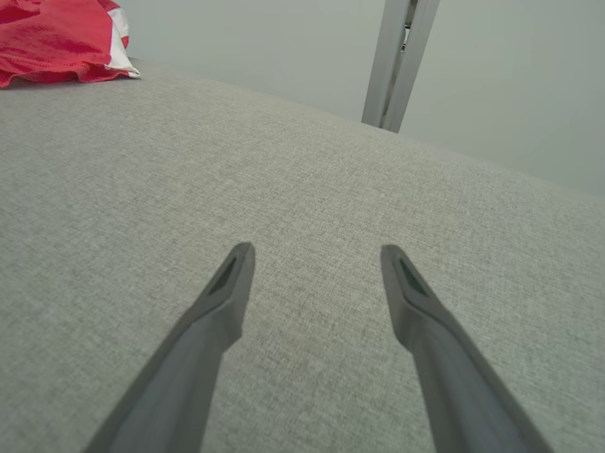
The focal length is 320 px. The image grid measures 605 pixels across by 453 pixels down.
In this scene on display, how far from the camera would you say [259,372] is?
115mm

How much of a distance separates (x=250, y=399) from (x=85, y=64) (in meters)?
0.348

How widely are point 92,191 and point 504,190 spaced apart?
0.276 meters

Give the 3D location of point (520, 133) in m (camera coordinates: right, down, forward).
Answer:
(0.356, -0.152, 0.509)

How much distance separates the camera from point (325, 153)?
239 mm

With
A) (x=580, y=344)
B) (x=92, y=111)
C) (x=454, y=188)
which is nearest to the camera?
(x=580, y=344)

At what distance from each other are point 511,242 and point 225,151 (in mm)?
192

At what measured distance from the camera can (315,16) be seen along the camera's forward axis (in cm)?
54.6

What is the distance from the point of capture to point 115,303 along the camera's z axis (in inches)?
5.10

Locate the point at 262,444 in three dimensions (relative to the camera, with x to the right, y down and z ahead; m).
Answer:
(-0.012, 0.069, 0.099)

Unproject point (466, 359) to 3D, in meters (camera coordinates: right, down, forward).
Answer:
(0.033, 0.027, 0.064)

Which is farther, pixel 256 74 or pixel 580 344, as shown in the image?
pixel 256 74

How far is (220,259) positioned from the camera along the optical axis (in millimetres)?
151

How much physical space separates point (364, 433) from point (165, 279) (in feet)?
0.327

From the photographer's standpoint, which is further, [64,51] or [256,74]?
[256,74]

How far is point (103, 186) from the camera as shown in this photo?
0.184m

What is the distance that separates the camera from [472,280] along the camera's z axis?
0.156 m

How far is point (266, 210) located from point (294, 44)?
1.730ft

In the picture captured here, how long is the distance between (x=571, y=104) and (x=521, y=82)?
0.080 m

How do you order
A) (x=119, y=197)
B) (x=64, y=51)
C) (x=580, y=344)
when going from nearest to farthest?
(x=580, y=344) → (x=119, y=197) → (x=64, y=51)

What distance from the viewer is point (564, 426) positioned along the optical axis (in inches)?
4.28

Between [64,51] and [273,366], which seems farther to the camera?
[64,51]

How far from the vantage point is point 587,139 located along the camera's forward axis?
1.543ft
